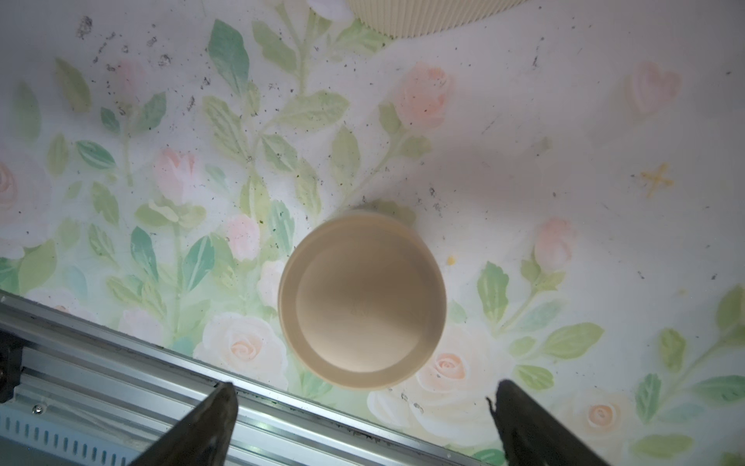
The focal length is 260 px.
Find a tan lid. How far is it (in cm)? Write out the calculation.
Position in the image: (363, 303)
Edges: (289, 343), (435, 261)
Size in the image = √((435 − 289)² + (343 − 261)²) = 167 px
Actual size ≈ 8.3 cm
Distance from the camera = focal length × actual size / size in the image = 260 × 8.3 / 167 = 12.9 cm
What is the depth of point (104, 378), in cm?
26.5
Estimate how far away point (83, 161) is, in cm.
22.7
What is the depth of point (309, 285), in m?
0.131
